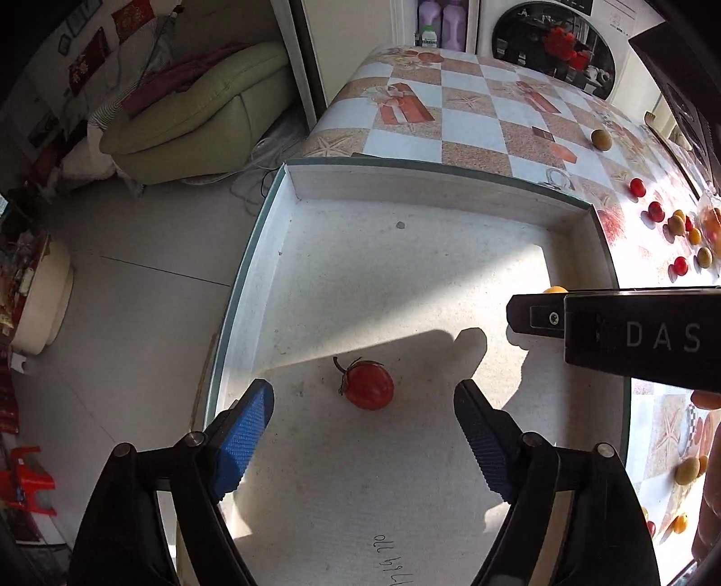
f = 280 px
point [166, 411] camera depth: 70.0cm
point [560, 235] camera depth: 15.8cm
point [506, 122] camera depth: 21.2cm
point [371, 68] camera depth: 26.9cm
point [448, 98] camera depth: 23.2cm
point [303, 294] camera depth: 15.4cm
point [296, 239] distance from lens: 16.8cm
point [560, 235] to point [296, 239] straight line: 18.3cm
